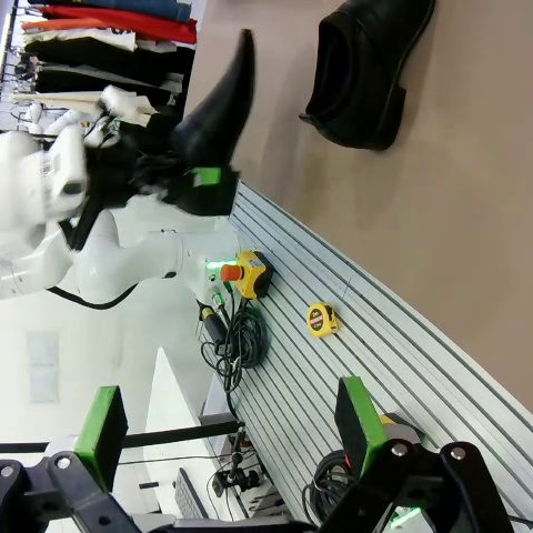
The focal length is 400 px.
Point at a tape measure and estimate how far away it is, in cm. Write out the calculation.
Pixel: (323, 322)
Edge pixels: (316, 303), (326, 335)
Span in the image = √((326 − 316)² + (335 − 303)²) = 34 px
Physical span ≈ 5.9 cm
Depth = focal length × physical span / span in the image = 400 × 5.9 / 34 = 69.4 cm
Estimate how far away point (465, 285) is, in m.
0.314
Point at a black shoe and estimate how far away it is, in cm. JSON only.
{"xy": [370, 36], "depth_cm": 31.3}
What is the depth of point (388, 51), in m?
0.325
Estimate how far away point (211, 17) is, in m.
0.832
